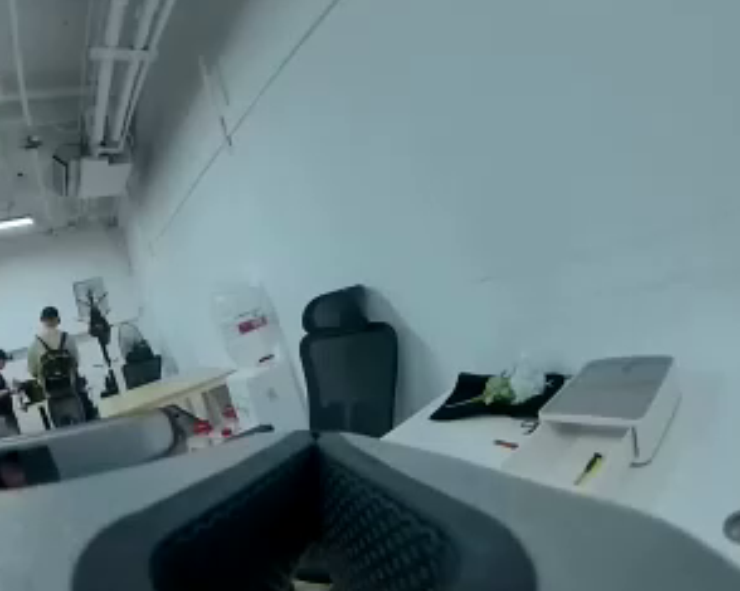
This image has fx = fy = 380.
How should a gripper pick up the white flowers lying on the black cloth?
Gently, by the stems
Who's farther from the camera here, the spot at pixel [625, 323] or the box near [612, 401]?
the spot at pixel [625, 323]
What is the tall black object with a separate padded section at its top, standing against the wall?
It is an office chair with a headrest.
What's the distance between the spot near [592, 463] and the box near [612, 401]?
11.7 centimeters
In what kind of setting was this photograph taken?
An indoor office or workspace
So how much further back is the spot at pixel [255, 313] than the spot at pixel [446, 179], then?
91.6 centimeters
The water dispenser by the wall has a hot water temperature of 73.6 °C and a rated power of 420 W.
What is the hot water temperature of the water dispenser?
The hot water temperature of the water dispenser is 73.6 °C.
